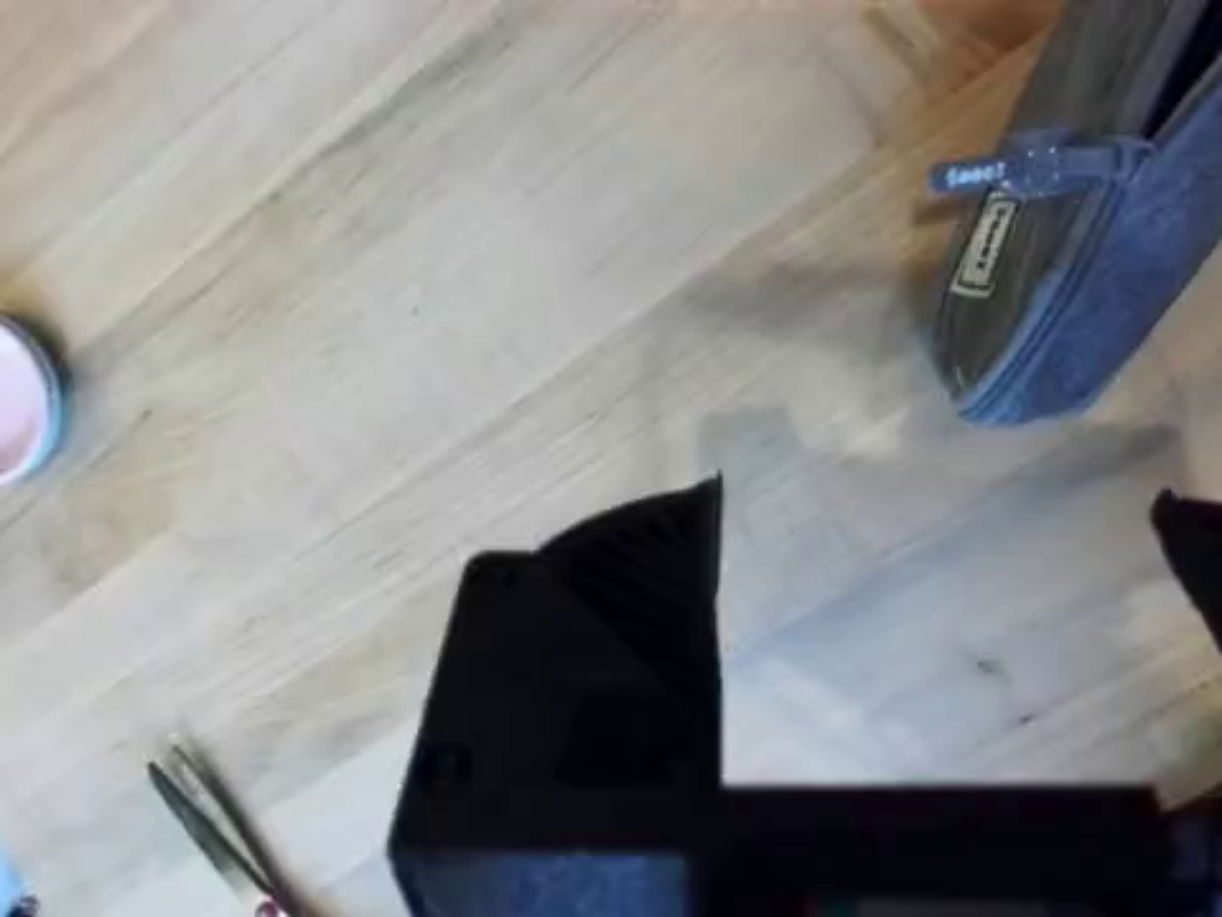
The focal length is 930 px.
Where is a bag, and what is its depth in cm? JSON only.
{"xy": [1177, 80], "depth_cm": 26.2}
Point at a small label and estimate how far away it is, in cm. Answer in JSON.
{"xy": [978, 263], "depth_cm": 32.4}
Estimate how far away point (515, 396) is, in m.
0.402
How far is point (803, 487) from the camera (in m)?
0.386
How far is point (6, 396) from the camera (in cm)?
44.2
